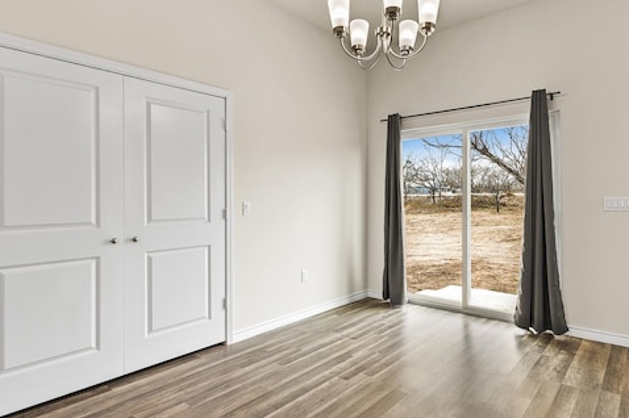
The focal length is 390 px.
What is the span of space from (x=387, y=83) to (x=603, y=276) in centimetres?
310

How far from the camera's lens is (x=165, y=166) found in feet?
10.1

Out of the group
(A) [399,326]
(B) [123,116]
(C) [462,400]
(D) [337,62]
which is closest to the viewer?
(C) [462,400]

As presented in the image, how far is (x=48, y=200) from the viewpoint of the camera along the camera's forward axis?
8.32 feet

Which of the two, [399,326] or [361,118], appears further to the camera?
[361,118]

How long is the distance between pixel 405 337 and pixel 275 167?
2019mm

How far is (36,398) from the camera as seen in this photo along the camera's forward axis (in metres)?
2.53

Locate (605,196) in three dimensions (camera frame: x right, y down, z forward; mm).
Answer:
(2552, -109, 3126)

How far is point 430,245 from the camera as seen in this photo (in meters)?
4.46

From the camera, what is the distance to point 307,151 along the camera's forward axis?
4.15m

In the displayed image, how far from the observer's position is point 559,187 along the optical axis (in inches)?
133

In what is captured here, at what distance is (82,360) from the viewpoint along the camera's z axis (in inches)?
106

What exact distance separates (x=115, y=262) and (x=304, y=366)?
1.54m

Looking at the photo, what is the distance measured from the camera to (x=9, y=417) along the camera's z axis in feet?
8.01

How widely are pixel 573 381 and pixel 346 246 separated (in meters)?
2.68

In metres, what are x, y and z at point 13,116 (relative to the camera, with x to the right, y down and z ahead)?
(-1.71, -0.54, 2.41)

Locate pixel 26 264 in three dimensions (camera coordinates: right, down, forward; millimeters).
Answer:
(-1679, 328, 2482)

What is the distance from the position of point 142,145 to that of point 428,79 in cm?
305

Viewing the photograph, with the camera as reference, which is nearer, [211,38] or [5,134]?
[5,134]

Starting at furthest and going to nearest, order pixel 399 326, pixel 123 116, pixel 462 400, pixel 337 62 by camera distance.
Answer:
pixel 337 62 > pixel 399 326 > pixel 123 116 > pixel 462 400

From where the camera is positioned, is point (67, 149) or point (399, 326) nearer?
point (67, 149)

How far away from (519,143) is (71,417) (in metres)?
4.15

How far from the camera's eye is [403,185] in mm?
4624
